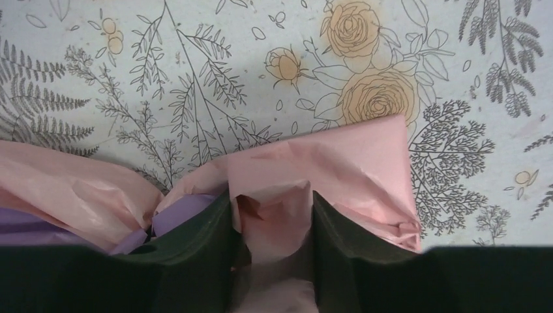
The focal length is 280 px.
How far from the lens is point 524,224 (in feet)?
0.534

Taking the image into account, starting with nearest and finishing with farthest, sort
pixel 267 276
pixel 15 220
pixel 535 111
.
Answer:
pixel 267 276 → pixel 535 111 → pixel 15 220

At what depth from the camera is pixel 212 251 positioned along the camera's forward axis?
8.3cm

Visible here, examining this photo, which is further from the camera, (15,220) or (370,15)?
(15,220)

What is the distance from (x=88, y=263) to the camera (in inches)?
1.32

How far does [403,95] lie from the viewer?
15.0 centimetres

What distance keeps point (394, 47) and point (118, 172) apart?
0.174 m

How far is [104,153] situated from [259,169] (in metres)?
0.119

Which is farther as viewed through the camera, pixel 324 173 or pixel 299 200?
pixel 324 173

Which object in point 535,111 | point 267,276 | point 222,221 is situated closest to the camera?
point 222,221

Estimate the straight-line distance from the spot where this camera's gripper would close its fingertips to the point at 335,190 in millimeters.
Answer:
35

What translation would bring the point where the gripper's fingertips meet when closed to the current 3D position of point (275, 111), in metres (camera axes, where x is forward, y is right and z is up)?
(0.012, 0.001, 0.046)

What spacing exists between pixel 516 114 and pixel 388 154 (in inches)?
2.73

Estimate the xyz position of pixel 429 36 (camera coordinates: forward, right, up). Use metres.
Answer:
(0.140, 0.076, 0.062)

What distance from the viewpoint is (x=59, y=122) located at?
0.182m

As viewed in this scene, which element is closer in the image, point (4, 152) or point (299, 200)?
point (299, 200)

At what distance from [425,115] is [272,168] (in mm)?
89

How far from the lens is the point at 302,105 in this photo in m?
0.158

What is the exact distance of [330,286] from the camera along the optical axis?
0.078 meters

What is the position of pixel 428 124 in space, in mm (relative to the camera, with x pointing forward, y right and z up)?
(153, 82, 19)

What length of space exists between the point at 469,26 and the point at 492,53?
1.8 cm

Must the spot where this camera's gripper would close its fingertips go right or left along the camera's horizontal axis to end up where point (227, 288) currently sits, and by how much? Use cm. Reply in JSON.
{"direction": "left", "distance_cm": 1.8}

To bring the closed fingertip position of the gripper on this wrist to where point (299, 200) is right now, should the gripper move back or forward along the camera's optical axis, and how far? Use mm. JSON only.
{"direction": "back", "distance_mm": 24}

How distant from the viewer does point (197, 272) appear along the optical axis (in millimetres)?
67

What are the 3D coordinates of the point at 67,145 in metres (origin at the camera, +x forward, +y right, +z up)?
(0.186, -0.141, 0.010)

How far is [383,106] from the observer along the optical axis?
6.02 inches

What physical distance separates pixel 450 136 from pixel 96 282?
16.9 cm
